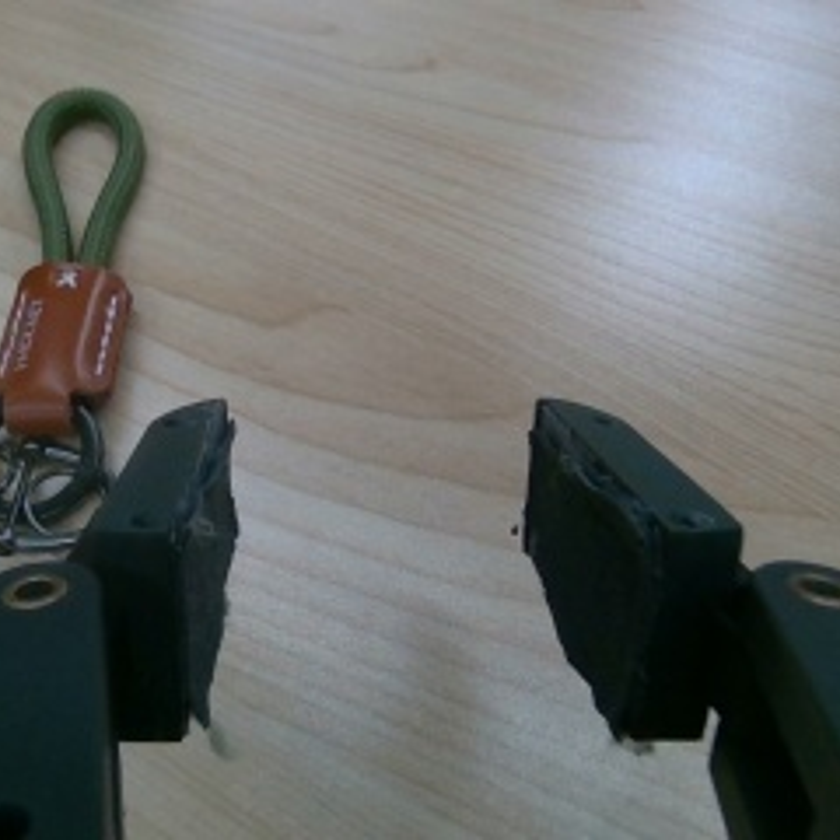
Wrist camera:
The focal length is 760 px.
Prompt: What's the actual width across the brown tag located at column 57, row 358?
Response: 1 inch

